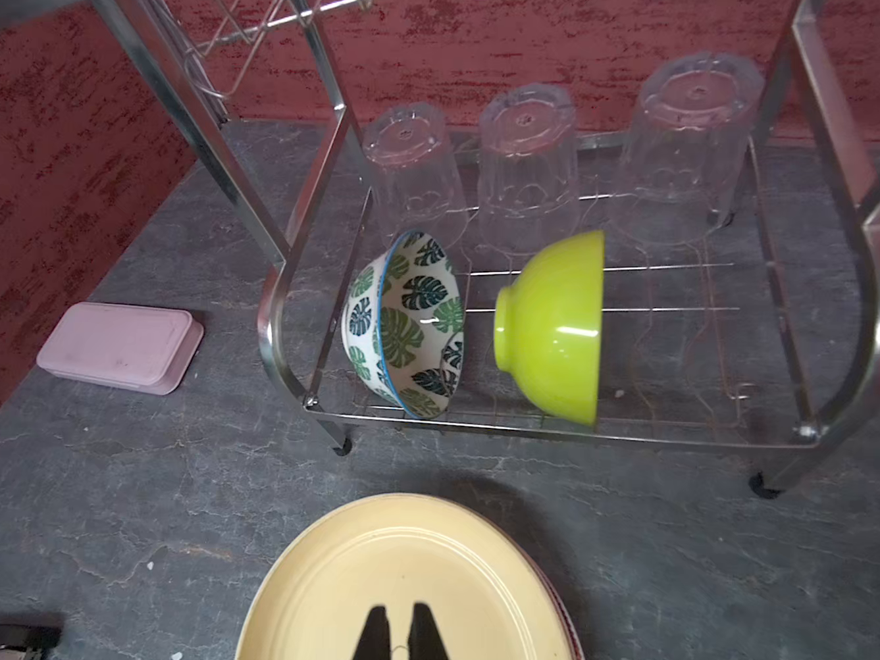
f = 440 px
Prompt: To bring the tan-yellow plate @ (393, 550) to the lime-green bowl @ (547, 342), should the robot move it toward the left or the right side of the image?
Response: Right.

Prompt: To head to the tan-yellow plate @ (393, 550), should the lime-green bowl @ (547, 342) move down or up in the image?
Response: Down.

